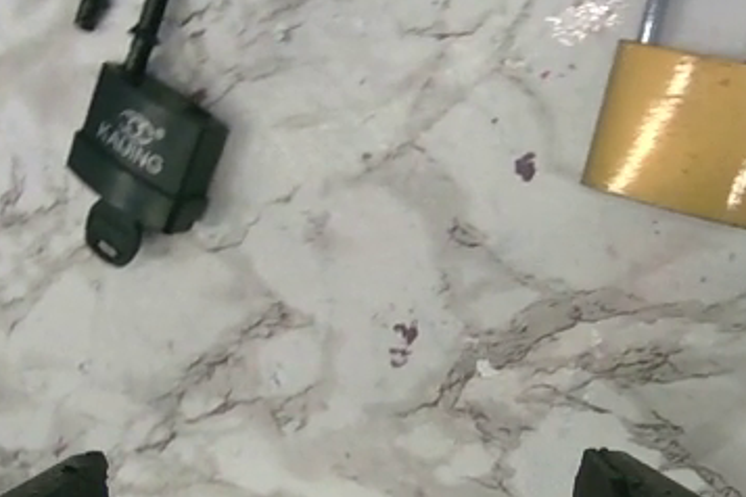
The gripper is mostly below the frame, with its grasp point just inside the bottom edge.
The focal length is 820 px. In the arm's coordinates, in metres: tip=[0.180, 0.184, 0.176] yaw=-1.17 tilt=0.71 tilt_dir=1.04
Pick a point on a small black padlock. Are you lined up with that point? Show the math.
Small black padlock: at (149, 145)
Where the gripper would land if it went straight down: (577, 292)
Gap right in the image ≈ -0.160 m
Gap up in the image ≈ 0.050 m
Image right, in the arm's axes = (cos(yaw), sin(yaw)) = (cos(-1.17), sin(-1.17)) = (0.390, -0.921)
Image up, in the arm's axes = (-sin(yaw), cos(yaw)) = (0.921, 0.390)
Move = gap right × image right + gap up × image up = -0.160 × (0.390, -0.921) + 0.050 × (0.921, 0.390) = (-0.016, 0.167) m
Goal = tip + move = (0.180, 0.184) + (-0.016, 0.167) = (0.164, 0.351) m
Length of the move = √((-0.016)² + 0.167²) = 0.168 m
Lined up (within 0.02 m)? 0.168 ≥ 0.02, so no
